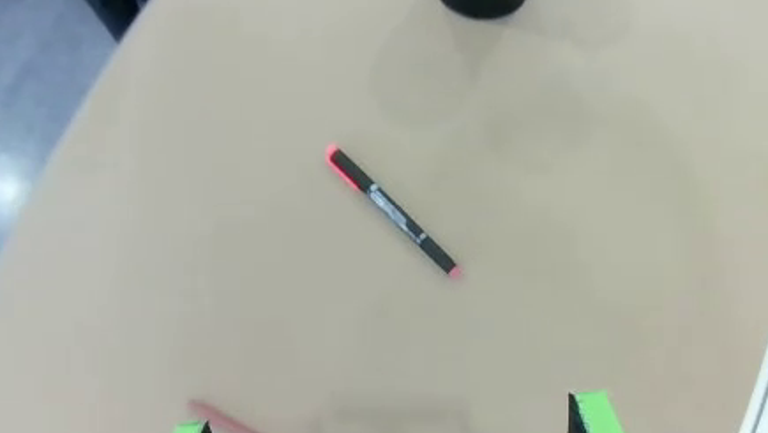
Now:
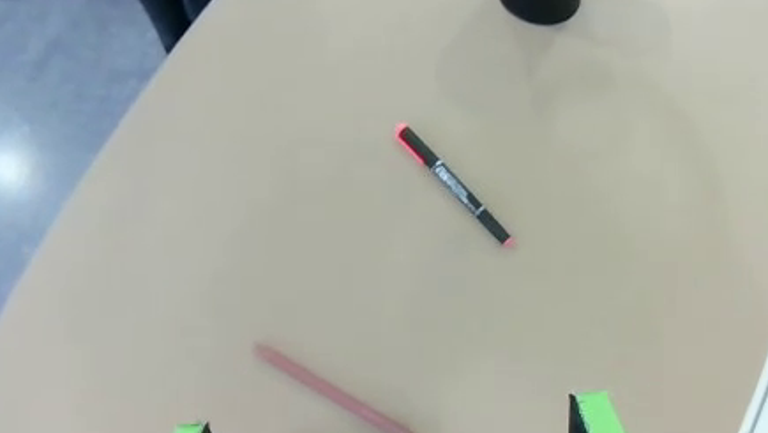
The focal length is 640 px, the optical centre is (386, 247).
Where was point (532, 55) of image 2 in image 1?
[475, 55]
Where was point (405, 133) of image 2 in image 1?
[336, 155]
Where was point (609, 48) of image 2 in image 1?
[563, 39]
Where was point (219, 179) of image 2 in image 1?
[145, 220]
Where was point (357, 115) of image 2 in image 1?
[285, 139]
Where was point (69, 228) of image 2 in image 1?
[3, 281]
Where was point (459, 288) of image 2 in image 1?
[402, 325]
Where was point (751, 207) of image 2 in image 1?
[732, 208]
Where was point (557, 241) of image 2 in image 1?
[509, 264]
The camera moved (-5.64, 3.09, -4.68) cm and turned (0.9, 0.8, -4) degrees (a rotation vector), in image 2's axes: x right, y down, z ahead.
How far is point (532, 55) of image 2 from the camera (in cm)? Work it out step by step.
Same point in image 1: (475, 55)
Lens distortion: too large to triangulate
Estimated depth ~ 55.6 cm
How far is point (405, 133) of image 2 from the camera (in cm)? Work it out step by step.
Same point in image 1: (336, 155)
Lens distortion: small
Corrected for the turn = (336, 155) rotated by (-0.9, -0.8, 4) degrees = (333, 162)
Shift in x = 333 - 405 = -72 px
Pixels from centre = 333 - 386 = -53 px
Depth = (focal length * move right - pixels from centre * move ahead) / shift = (640 * (-5.64) - (-53) * (-4.68)) / (-72) = (-3609.6 - 248.04) / (-72) = -3857.64 / (-72) = 53.6 cm
